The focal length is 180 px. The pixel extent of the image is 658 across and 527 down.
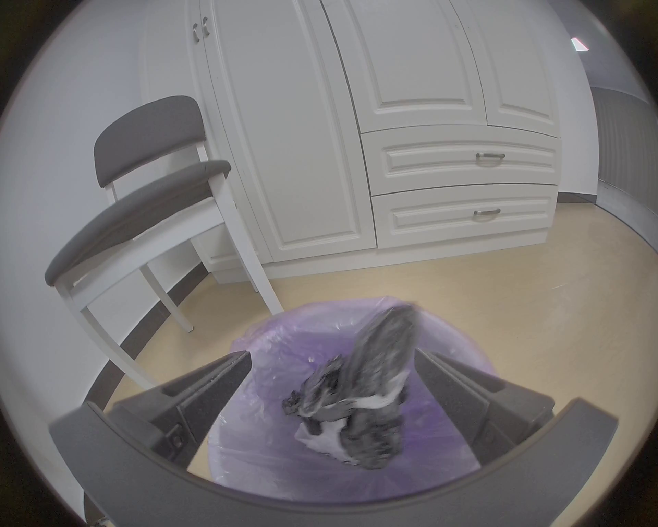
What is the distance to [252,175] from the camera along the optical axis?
0.517m

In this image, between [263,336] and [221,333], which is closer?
[263,336]

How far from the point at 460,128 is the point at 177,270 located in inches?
52.88

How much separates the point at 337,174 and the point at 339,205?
0.313 feet

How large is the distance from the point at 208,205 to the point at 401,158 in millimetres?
484

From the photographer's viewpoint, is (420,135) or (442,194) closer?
(420,135)

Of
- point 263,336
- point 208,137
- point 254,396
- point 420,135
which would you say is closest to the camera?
point 254,396

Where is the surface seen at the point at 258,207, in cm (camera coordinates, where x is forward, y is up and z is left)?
(57.5, 19.6, 24.5)

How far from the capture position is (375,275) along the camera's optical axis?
2.034 ft

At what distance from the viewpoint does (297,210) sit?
0.568 m

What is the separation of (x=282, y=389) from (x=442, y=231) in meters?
0.614

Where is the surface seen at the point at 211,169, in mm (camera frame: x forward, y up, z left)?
(197, 129, 161)

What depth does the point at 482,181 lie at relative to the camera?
0.413 m

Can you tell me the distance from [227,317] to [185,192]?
1.772 ft

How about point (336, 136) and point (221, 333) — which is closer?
point (336, 136)

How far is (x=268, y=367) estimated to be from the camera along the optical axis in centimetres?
16.3

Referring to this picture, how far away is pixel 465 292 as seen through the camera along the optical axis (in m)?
0.437

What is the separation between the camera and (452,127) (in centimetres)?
35.5

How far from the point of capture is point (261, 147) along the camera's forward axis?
466mm

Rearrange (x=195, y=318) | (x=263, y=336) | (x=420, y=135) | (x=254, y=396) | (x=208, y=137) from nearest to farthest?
1. (x=254, y=396)
2. (x=263, y=336)
3. (x=420, y=135)
4. (x=208, y=137)
5. (x=195, y=318)

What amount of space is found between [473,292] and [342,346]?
18.73 inches

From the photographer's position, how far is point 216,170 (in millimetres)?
206

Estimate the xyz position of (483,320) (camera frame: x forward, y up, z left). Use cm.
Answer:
(34.3, -14.2, -38.6)
